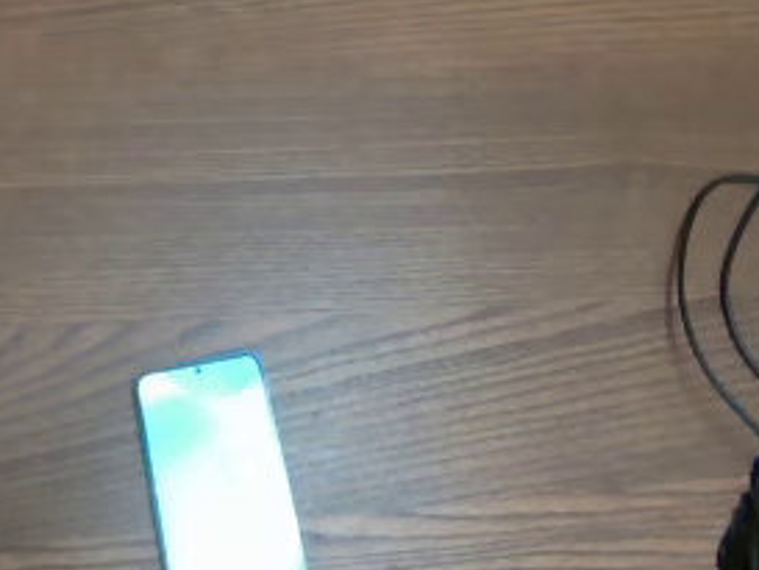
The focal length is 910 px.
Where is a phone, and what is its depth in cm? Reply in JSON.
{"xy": [226, 510], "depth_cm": 50.8}
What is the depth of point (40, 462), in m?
0.508
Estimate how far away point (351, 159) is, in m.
0.614
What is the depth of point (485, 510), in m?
0.541
